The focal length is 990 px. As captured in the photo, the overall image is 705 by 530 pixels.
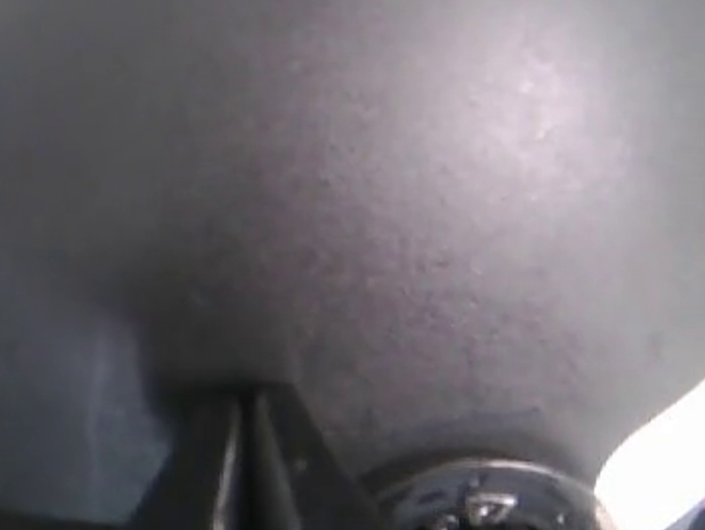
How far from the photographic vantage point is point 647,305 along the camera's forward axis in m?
0.130

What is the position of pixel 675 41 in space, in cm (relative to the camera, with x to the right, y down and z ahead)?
(4.0, -2.8, 12.9)

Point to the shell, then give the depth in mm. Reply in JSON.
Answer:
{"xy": [317, 63], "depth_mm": 122}

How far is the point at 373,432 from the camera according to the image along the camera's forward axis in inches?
4.86

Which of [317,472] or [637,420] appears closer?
[317,472]

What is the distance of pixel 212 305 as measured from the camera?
4.80 inches

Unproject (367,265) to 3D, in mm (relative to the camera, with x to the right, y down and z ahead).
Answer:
(2, 0, 122)

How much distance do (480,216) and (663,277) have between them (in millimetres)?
25

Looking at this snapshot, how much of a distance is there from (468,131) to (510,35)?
1.3cm

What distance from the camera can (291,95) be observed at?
0.399 feet

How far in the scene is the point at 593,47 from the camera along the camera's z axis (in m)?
0.125

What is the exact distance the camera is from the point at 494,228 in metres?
0.124

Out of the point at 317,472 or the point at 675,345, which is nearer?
the point at 317,472

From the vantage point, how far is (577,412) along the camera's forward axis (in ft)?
0.423

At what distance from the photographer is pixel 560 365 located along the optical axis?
0.127 m

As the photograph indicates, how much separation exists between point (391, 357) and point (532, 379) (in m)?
0.018
